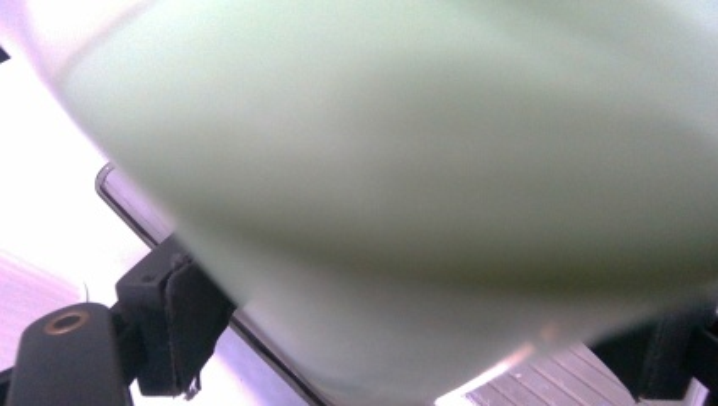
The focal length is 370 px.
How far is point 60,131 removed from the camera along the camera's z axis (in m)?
0.267

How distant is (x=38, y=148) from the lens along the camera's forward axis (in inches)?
10.19

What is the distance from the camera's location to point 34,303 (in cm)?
19.9

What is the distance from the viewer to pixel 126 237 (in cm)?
22.1

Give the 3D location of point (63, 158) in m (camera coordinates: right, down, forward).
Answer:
(-0.205, -0.031, 0.254)

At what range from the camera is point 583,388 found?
7.08 inches

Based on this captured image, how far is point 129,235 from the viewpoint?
222 millimetres

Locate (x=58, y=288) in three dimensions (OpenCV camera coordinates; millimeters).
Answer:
(-168, 48, 204)

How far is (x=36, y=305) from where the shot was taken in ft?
0.653

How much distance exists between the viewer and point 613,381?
182 mm

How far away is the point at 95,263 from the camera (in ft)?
0.698

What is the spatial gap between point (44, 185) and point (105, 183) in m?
0.133

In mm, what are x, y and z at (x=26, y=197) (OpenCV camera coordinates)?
(-215, -3, 237)
